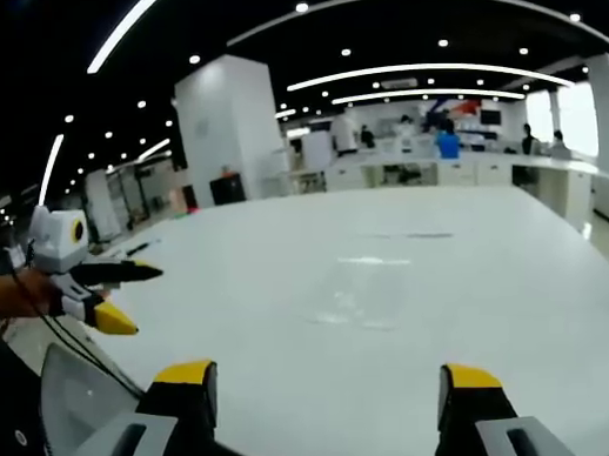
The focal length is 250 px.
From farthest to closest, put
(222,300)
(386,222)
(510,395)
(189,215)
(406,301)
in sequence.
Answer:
(189,215) > (386,222) > (222,300) > (406,301) > (510,395)

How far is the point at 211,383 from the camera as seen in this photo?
0.084m

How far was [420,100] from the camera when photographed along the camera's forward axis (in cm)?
437.2

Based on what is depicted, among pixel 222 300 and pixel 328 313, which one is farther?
pixel 222 300

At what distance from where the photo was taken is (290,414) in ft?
0.726

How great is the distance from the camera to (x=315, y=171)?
2.247 m

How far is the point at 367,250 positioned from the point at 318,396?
1.291ft

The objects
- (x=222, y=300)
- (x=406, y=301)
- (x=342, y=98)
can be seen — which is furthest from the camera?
(x=342, y=98)

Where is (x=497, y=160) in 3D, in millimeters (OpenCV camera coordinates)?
(2008, -759, 1972)

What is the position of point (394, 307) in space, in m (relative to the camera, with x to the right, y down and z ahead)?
(0.143, 0.127, 0.367)

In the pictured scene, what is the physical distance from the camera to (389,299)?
1.274 feet

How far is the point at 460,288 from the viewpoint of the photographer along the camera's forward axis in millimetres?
364

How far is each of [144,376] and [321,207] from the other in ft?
2.906

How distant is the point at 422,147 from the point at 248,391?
2.584 meters

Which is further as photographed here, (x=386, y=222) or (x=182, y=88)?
(x=182, y=88)

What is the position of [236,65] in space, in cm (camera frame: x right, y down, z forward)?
(-70.5, -163.0, 204.1)

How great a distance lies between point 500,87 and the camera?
3570 mm

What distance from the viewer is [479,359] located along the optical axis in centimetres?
22.1

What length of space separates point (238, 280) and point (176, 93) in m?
2.603

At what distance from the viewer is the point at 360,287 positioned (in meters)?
0.442

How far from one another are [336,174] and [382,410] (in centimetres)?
217.3

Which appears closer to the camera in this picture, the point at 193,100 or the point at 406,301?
the point at 406,301

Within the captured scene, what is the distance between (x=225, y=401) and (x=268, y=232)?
0.645 m
